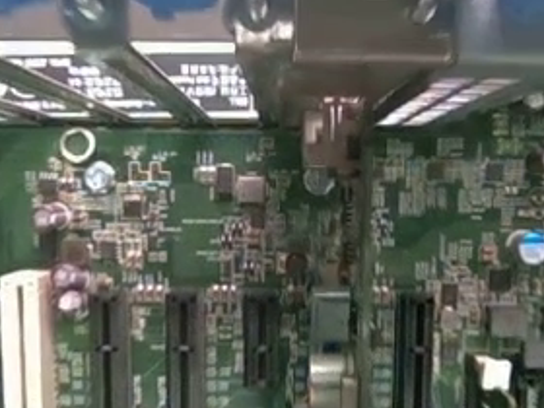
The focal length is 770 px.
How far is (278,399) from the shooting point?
0.674ft

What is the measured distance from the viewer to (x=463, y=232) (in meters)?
0.204

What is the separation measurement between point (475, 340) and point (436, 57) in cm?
12.5

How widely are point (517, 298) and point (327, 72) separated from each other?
122mm

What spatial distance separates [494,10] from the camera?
0.307ft

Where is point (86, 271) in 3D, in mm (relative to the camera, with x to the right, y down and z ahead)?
(-49, 18, 205)

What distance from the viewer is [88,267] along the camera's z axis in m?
0.205

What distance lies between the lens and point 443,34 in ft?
0.316

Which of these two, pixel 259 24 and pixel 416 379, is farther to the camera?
pixel 416 379

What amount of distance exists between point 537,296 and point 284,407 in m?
0.075

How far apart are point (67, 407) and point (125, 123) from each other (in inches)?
3.07

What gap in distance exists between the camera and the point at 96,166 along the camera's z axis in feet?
0.673

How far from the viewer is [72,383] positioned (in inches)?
8.06

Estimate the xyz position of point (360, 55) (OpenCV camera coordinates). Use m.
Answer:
(0.011, -0.018, 0.098)

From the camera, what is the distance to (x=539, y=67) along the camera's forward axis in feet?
0.324

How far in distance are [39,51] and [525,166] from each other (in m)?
0.138

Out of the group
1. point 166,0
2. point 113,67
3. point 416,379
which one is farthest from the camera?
point 416,379

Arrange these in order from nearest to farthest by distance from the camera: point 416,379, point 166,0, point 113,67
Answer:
point 166,0 → point 113,67 → point 416,379

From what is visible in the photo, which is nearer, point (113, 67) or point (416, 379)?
point (113, 67)

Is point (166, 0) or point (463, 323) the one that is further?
point (463, 323)

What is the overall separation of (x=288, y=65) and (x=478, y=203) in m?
0.114

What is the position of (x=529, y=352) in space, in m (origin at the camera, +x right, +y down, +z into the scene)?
(0.065, 0.037, 0.188)

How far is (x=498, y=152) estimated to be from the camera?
0.670 ft
